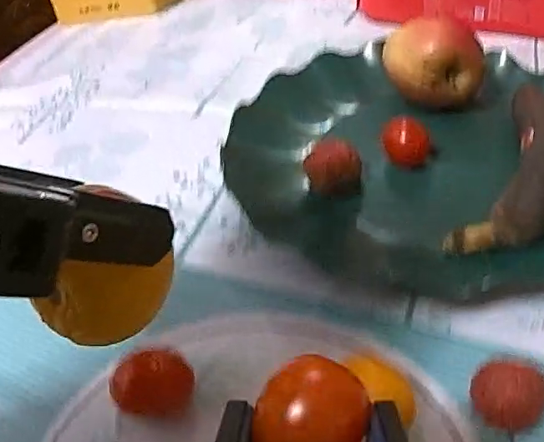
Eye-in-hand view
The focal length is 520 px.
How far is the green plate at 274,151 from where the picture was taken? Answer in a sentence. The green plate at 274,151 appears at a camera distance of 12.5 inches.
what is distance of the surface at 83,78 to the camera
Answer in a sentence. The camera sees the surface at 83,78 at a depth of 19.3 inches.
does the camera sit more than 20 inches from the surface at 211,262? No.
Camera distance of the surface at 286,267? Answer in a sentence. From the look of it, the surface at 286,267 is 10.4 inches from the camera.
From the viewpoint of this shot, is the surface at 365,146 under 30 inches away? Yes.
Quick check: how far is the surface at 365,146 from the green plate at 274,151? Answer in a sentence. A straight line from the surface at 365,146 to the green plate at 274,151 would be 2.3 inches long.
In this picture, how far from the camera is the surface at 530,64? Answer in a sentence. Looking through the camera, the surface at 530,64 is about 15.2 inches away.
